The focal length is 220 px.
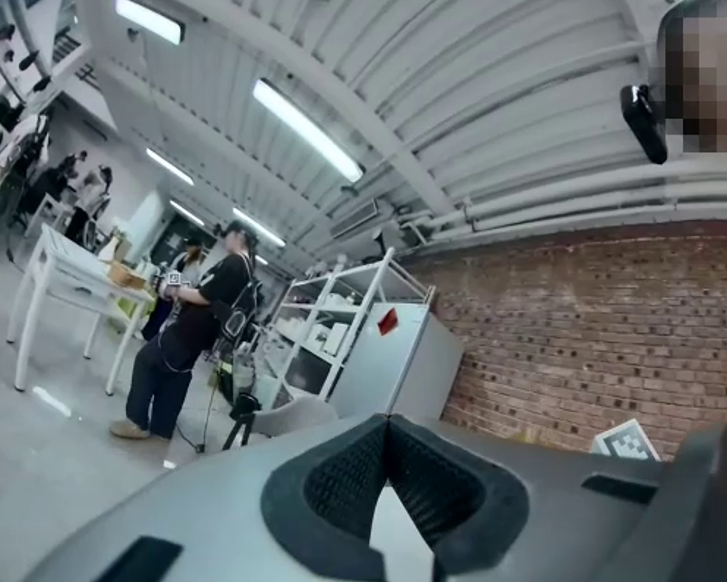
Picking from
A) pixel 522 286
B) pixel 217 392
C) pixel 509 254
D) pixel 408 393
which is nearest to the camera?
pixel 408 393

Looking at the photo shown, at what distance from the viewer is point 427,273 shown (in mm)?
2456

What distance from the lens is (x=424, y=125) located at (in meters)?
1.652

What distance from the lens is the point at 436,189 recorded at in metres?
2.119

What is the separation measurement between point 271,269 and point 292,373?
420.8cm

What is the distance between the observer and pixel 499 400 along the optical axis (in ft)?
3.851

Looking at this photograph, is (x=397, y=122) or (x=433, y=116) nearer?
(x=433, y=116)

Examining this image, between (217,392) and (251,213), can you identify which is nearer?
(217,392)

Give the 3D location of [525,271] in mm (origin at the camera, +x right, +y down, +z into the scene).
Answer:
(1282, -172, 1506)

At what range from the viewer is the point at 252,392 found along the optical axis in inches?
88.89

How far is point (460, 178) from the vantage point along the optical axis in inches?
76.44

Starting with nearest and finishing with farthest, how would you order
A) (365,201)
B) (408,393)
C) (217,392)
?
(408,393) < (217,392) < (365,201)

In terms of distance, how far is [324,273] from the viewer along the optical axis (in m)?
3.474

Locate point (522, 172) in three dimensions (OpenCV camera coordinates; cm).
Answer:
(134.3, -106.3, 153.4)

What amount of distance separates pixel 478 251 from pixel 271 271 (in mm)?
5133

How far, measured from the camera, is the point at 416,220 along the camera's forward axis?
231.9 centimetres

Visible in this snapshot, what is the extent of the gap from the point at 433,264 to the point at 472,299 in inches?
30.99

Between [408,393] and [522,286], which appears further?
[522,286]

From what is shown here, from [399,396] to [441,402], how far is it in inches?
17.93

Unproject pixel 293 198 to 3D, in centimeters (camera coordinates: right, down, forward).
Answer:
(-115.1, -151.8, 349.5)

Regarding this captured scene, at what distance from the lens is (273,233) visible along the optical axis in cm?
452.3

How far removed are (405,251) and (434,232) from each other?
1.737ft

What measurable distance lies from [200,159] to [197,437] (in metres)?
4.646
